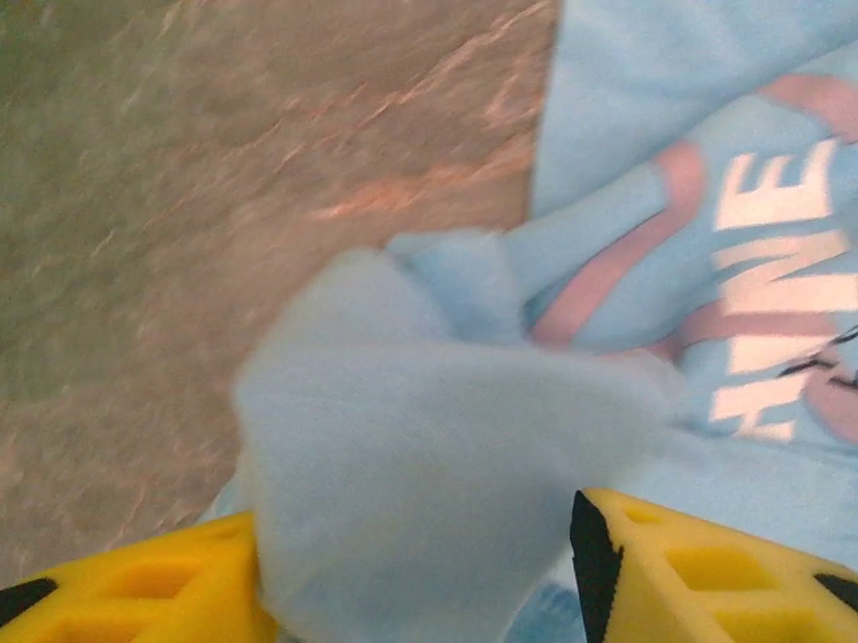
| the blue t-shirt @ (402, 442) up/down offset (gripper frame) (mm; use signs: + is down) | -13 |
| the blue t-shirt @ (402, 442) z distance from camera (mm) | 93 |
